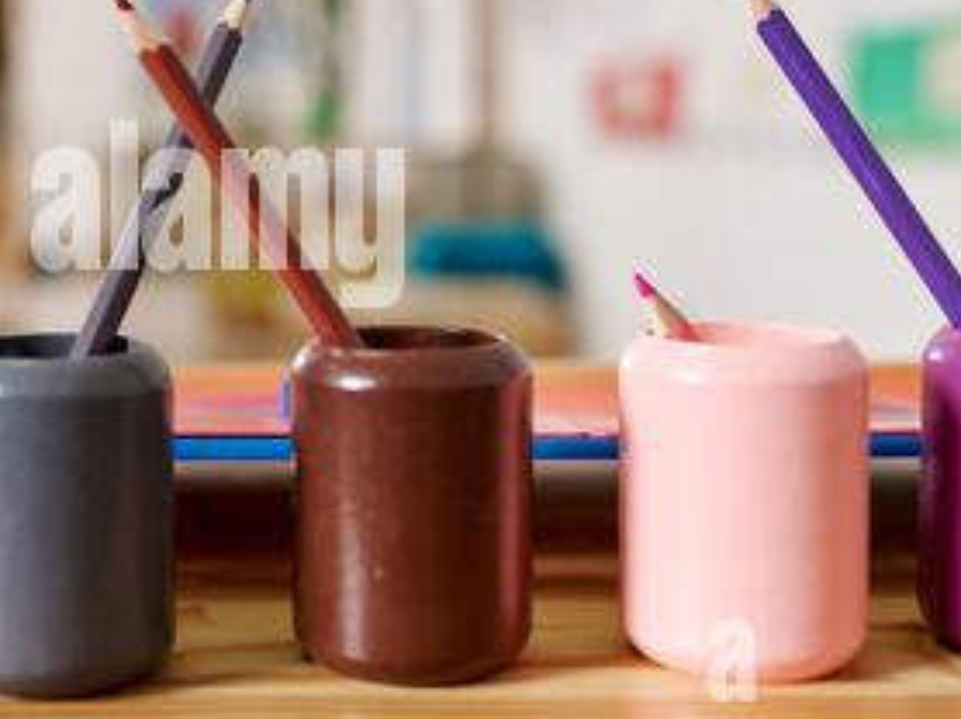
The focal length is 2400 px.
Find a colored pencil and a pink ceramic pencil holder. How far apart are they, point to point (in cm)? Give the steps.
Colored pencil: pixel (160, 191), depth: about 56.4 cm
Pink ceramic pencil holder: pixel (744, 499), depth: about 57.0 cm
Offset across the image: about 15.7 cm
Depth offset = 57.0 - 56.4 = 0.6 cm
Distance = sqrt(offset across the image^2 + depth offset^2) = sqrt(15.7^2 + 0.6^2) = 15.7 cm
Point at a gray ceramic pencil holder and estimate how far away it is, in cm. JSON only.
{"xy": [50, 516], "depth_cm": 55.9}
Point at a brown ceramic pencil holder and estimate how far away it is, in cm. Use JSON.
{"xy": [413, 502], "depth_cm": 56.4}
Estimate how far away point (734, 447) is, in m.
0.568
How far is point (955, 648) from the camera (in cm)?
60.2
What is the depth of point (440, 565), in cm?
56.7
